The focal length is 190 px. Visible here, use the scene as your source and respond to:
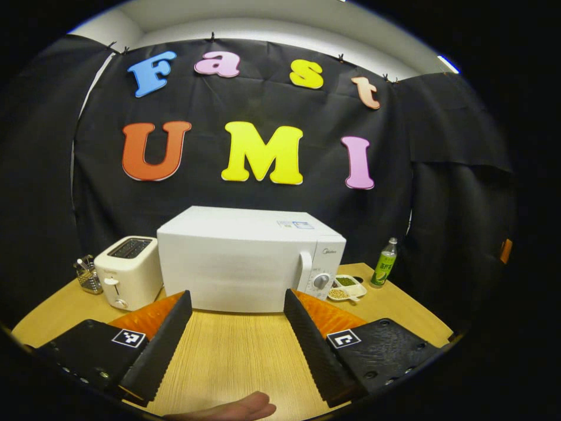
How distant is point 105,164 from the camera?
0.496 meters

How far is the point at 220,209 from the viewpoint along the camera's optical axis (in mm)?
579

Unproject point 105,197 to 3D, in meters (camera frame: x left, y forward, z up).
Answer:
(0.697, 0.514, 0.069)

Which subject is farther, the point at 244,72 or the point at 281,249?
the point at 244,72

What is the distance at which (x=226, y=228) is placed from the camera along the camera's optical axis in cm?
37.4

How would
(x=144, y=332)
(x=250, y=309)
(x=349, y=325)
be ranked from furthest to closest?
(x=250, y=309), (x=349, y=325), (x=144, y=332)

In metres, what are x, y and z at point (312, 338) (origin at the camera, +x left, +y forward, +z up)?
(-0.022, 0.080, -0.078)

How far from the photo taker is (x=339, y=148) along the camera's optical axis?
0.794 meters

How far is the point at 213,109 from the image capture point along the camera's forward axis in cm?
64.5

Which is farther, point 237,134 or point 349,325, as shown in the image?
point 237,134

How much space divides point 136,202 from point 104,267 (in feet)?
1.439

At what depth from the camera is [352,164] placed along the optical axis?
2.653 feet

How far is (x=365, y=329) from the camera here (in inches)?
2.86

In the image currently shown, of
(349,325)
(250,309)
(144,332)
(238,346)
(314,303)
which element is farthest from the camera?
(250,309)

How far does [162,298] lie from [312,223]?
0.458 meters

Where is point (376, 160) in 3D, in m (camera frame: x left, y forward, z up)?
(-0.494, 0.835, 0.281)

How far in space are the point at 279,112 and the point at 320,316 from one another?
2.747 ft

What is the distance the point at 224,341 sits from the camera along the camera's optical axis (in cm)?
27.8

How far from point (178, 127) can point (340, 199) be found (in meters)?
0.768

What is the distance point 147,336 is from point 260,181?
717 mm

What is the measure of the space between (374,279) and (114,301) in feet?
2.514

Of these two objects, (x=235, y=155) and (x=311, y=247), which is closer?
(x=311, y=247)

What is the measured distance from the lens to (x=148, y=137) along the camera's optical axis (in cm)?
56.8
